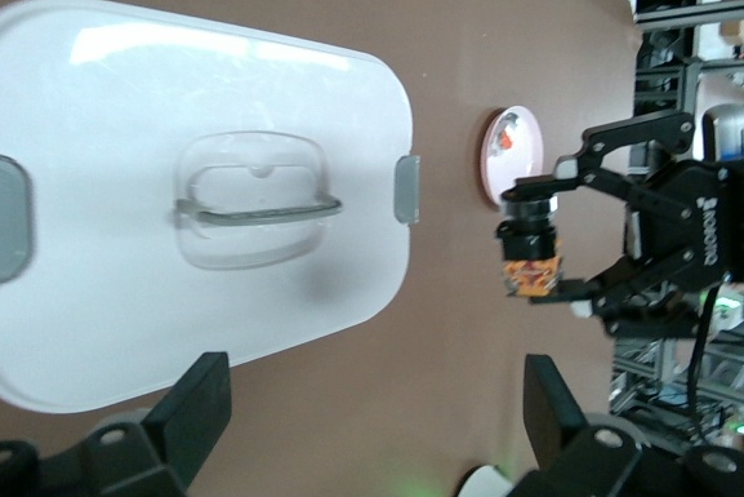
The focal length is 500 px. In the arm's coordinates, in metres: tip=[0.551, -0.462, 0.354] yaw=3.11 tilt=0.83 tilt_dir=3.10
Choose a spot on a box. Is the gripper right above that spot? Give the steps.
Box: pixel (107, 302)
Spot straight below the gripper: (141, 277)
Gap right in the image: about -0.020 m
Gap up in the image: about -0.012 m
Image right, in the arm's axes = (cos(yaw), sin(yaw)) = (cos(3.11), sin(3.11)) = (-1.000, 0.032)
Image up, in the arm's axes = (-sin(yaw), cos(yaw)) = (-0.032, -1.000)
Move = gap right * image right + gap up * image up = -0.020 * (-1.000, 0.032) + (-0.012) * (-0.032, -1.000) = (0.020, 0.011) m
Goal = tip + move = (0.551, -0.462) + (0.020, 0.011) = (0.571, -0.451) m
Length of the move = sqrt(0.020^2 + 0.011^2) = 0.023 m
Lined up (within 0.02 m)? 0.023 >= 0.02, so no
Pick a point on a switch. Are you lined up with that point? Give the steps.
Switch: pixel (528, 258)
Spot straight below the gripper: (141, 277)
Gap right in the image: about 0.169 m
Gap up in the image: about 0.004 m
Image right, in the arm's axes = (cos(yaw), sin(yaw)) = (cos(3.11), sin(3.11)) = (-1.000, 0.032)
Image up, in the arm's axes = (-sin(yaw), cos(yaw)) = (-0.032, -1.000)
Move = gap right * image right + gap up * image up = 0.169 * (-1.000, 0.032) + 0.004 * (-0.032, -1.000) = (-0.169, 0.001) m
Goal = tip + move = (0.551, -0.462) + (-0.169, 0.001) = (0.382, -0.461) m
Length of the move = sqrt((-0.169)^2 + 0.001^2) = 0.169 m
Lined up (within 0.02 m)? 0.169 >= 0.02, so no
